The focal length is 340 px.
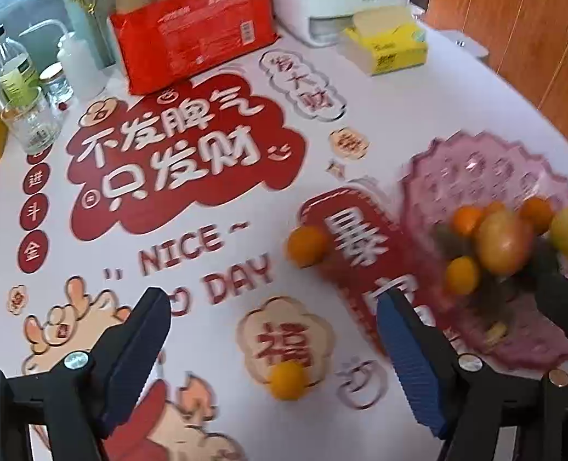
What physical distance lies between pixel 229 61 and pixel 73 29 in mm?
341

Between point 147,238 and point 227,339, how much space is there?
145 mm

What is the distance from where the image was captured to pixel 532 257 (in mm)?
274

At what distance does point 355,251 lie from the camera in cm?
34.3

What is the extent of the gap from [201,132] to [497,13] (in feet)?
6.358

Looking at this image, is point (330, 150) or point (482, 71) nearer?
point (330, 150)

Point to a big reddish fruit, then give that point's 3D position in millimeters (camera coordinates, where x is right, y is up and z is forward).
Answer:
[503, 242], at (197, -14, 258)

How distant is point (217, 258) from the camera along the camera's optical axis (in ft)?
1.112

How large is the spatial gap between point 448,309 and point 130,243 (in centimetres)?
32.6

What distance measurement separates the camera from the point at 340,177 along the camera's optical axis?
0.392 metres

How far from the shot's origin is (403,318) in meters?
0.096

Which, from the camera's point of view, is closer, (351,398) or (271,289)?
(351,398)

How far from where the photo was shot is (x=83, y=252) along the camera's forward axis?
340mm

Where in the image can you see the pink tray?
[463,159]

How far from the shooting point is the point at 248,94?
1.571ft

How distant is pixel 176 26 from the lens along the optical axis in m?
0.421

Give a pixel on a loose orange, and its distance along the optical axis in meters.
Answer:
(287, 380), 0.251 meters

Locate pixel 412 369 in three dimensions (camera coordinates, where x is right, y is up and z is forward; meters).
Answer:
(0.036, -0.039, 0.085)

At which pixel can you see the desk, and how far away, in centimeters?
(463, 98), 48.2 centimeters

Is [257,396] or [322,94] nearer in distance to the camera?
[257,396]

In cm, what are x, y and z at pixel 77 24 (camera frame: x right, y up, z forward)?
(-40.5, 40.0, 47.7)
